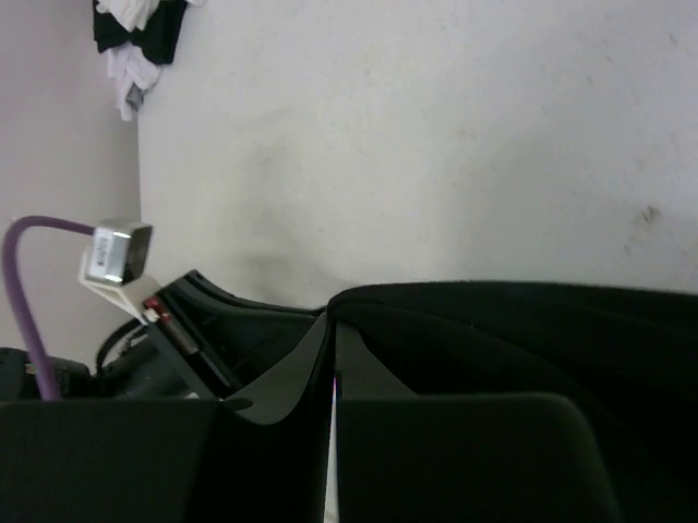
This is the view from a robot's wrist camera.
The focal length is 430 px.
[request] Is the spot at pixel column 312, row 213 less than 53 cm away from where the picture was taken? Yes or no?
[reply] Yes
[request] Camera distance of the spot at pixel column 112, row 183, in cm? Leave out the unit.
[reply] 75.4
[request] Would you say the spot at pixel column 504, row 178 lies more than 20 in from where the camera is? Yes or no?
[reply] No
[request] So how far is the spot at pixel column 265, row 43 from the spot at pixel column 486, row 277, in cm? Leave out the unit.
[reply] 32.7
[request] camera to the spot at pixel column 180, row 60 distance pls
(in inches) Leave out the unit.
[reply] 22.6
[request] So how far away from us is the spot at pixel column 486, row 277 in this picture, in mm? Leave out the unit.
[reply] 266
